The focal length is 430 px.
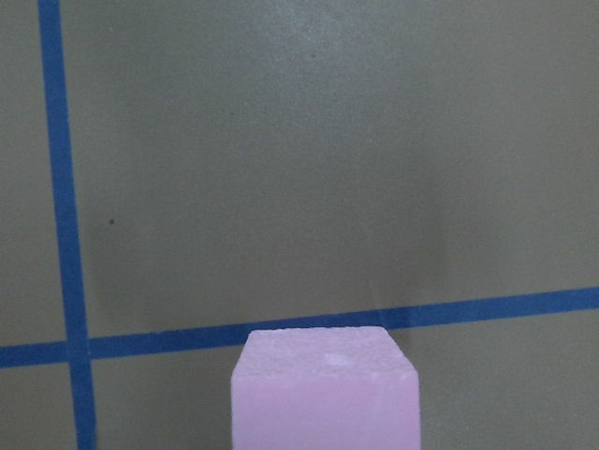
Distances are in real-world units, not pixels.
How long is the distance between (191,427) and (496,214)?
0.172 metres

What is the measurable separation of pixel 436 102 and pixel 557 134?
0.189 ft

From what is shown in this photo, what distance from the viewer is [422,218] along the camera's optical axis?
0.199m

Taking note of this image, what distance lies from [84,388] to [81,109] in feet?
0.423

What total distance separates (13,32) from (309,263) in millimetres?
173

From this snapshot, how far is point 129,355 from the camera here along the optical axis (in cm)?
19.9

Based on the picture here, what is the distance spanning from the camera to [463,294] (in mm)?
199

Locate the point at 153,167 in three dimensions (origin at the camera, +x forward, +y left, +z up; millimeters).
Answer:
(199, 67, 26)

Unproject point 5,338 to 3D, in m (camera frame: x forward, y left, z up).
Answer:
(0.199, 0.137, -0.054)

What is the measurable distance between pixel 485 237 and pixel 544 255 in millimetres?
29

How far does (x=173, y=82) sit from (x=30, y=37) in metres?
0.069

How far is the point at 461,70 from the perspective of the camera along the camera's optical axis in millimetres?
198

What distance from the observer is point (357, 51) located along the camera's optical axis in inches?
7.80

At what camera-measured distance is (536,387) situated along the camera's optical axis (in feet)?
0.656

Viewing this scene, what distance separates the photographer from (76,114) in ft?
0.650

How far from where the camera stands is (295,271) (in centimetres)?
19.9

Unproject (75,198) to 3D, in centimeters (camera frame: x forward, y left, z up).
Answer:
(19.9, 10.3, 1.2)

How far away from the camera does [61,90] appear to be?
19.8cm
